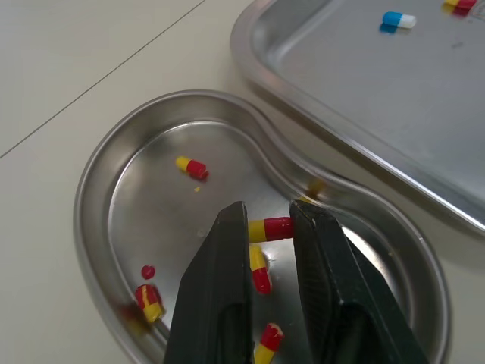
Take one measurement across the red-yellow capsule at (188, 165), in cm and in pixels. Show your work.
Physical size ≈ 2.0 cm
Edges: (176, 159), (208, 175)
Size in pixels = √((208 − 176)² + (175 − 159)²) = 36 px
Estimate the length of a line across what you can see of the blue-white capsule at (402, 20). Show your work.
Physical size ≈ 2.1 cm
Edges: (382, 17), (415, 22)
Size in pixels = √((415 − 382)² + (22 − 17)²) = 33 px
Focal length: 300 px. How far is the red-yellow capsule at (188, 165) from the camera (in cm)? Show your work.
Depth = focal length × physical size ÷ size in pixels = 300 × 2.0 ÷ 36 = 16.7 cm
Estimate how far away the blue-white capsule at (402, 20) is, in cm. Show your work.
Depth = focal length × physical size ÷ size in pixels = 300 × 2.1 ÷ 33 = 19.1 cm
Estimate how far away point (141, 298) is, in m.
0.136
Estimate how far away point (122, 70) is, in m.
0.211
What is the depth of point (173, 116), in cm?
17.3
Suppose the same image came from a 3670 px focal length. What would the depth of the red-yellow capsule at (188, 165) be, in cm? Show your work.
Depth = focal length × physical size ÷ size in pixels = 3670 × 2.0 ÷ 36 = 203.9 cm
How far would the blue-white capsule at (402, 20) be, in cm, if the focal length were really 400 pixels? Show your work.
Depth = focal length × physical size ÷ size in pixels = 400 × 2.1 ÷ 33 = 25.5 cm
